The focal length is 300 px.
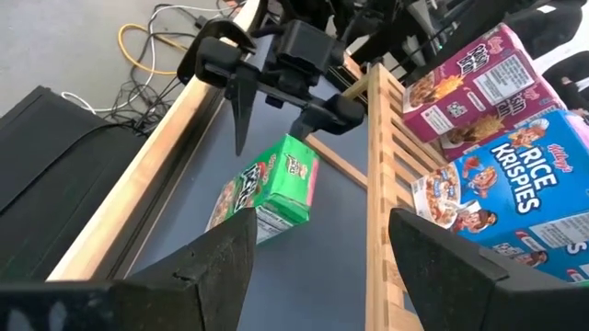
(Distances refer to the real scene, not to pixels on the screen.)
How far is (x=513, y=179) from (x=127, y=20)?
1.66m

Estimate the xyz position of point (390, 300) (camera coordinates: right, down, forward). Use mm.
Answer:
(59, 83, 185)

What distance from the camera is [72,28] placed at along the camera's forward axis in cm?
119.1

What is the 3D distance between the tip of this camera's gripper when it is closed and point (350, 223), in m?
0.37

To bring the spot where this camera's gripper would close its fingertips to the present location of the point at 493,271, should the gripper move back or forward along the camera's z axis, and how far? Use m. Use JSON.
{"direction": "back", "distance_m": 0.048}

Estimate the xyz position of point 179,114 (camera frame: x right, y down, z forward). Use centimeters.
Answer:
(-13.6, -6.2, 34.2)

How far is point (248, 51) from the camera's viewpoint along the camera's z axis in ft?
1.51

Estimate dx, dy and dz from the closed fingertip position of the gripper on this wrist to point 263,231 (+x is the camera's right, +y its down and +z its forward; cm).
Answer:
(-3.9, 3.5, 14.8)

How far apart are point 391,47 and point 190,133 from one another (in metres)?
0.88

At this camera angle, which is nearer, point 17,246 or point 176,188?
point 176,188

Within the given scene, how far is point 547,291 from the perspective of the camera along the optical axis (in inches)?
1.85

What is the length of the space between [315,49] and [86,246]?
256mm

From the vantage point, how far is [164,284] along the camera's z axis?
0.06 meters

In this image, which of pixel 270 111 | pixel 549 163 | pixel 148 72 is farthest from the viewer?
pixel 148 72

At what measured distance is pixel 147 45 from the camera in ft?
4.54

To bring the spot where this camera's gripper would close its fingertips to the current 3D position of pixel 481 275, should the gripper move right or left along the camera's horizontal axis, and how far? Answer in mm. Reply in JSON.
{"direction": "right", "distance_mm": 28}

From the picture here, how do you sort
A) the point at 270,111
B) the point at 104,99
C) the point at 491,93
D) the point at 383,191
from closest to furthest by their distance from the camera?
the point at 383,191, the point at 491,93, the point at 270,111, the point at 104,99

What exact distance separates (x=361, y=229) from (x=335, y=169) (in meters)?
0.10

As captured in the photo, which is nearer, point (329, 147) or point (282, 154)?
point (282, 154)

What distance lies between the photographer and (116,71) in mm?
1231

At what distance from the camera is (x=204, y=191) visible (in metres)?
0.33

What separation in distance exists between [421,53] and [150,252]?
1.07 meters

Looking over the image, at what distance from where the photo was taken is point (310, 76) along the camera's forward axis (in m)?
0.31

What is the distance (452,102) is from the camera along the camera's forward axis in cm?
30.0

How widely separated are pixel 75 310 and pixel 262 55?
0.52 m

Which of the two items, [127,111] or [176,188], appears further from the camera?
[127,111]

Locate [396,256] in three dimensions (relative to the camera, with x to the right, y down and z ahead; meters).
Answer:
(0.033, 0.030, 0.100)
